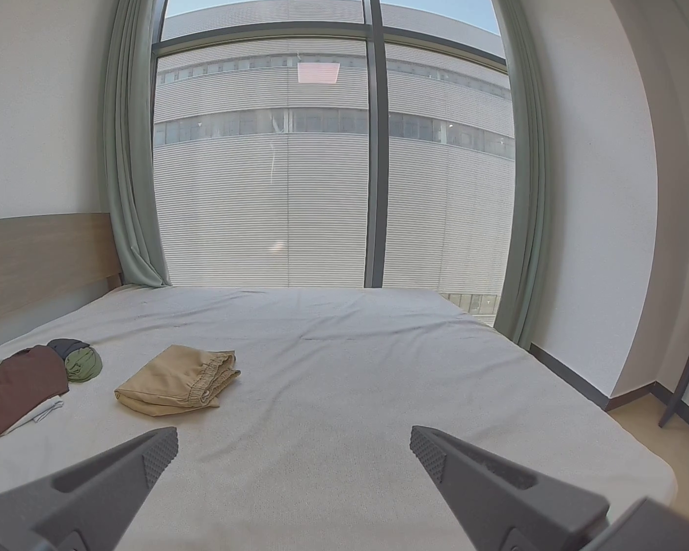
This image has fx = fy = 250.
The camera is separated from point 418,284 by 158.9cm.
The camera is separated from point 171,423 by 35.9cm.
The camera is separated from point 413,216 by 150.4cm.
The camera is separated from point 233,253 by 145.4cm.
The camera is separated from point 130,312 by 83.9cm.
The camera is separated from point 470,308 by 166.3cm.
